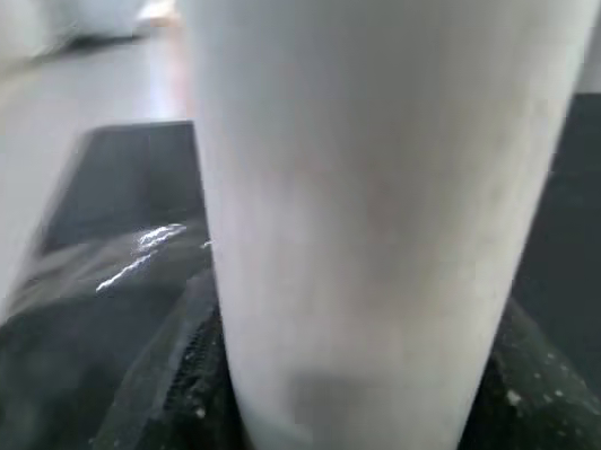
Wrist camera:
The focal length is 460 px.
Question: distance camera the leg at (384, 182)
Answer: 50 millimetres

Question: Please estimate how far the surface at (228, 298) lies from the leg at (384, 182).
Answer: 24 millimetres

Question: Find the depth of the surface at (307, 26).
Answer: 44 millimetres

Question: Judging from the image, how far is the surface at (288, 244) from the surface at (307, 26)?
Answer: 22 millimetres

